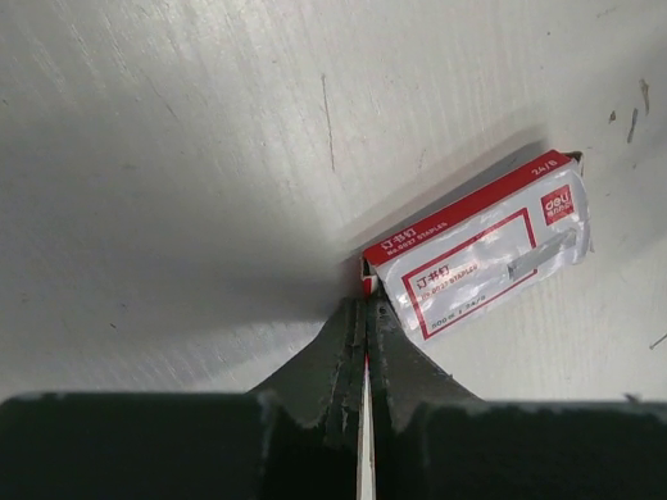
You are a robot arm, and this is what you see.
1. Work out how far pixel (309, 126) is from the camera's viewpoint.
About 12.0 cm
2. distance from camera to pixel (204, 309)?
About 13.0 cm
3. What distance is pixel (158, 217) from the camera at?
About 11.4 cm
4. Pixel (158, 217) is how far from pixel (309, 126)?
About 4.0 cm
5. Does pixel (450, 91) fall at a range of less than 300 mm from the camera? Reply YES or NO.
YES
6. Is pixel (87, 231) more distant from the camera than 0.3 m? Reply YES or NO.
NO
